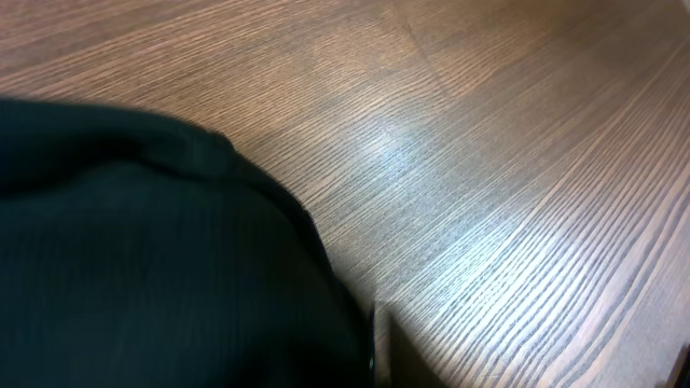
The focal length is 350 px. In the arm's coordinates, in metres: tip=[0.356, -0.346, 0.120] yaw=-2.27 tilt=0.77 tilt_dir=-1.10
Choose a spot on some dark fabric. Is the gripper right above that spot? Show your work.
Dark fabric: at (170, 290)
Going straight down, the gripper lands at: (269, 297)
Offset right in the picture ≈ -0.054 m
Offset up in the picture ≈ 0.005 m
Picture right, in the arm's axes = (cos(yaw), sin(yaw)) = (cos(-2.27), sin(-2.27)) = (-0.644, -0.765)
Picture up, in the arm's axes = (-sin(yaw), cos(yaw)) = (0.765, -0.644)
Move = offset right × picture right + offset up × picture up = -0.054 × (-0.644, -0.765) + 0.005 × (0.765, -0.644) = (0.039, 0.038) m
Goal = tip + move = (0.356, -0.346) + (0.039, 0.038) = (0.395, -0.308) m
Distance to move = √(0.039² + 0.038²) = 0.054 m
Lined up (within 0.02 m)? 0.054 ≥ 0.02, so no
